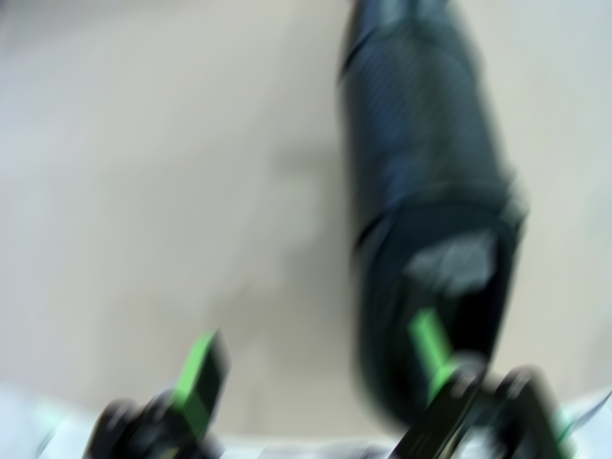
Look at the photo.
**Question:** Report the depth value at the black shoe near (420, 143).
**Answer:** approx. 13.5 cm

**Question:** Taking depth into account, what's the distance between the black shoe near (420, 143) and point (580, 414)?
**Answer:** approx. 56.1 cm

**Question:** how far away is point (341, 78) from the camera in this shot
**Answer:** approx. 18.7 cm

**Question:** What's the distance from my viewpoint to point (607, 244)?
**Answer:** approx. 21.7 cm

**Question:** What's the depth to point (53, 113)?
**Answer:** approx. 20.1 cm

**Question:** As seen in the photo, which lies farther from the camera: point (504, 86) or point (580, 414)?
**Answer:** point (580, 414)

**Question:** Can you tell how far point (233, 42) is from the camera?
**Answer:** approx. 19.6 cm

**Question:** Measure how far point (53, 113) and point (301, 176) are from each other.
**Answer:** approx. 19.7 cm

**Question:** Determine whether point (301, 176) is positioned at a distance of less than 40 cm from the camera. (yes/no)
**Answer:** yes

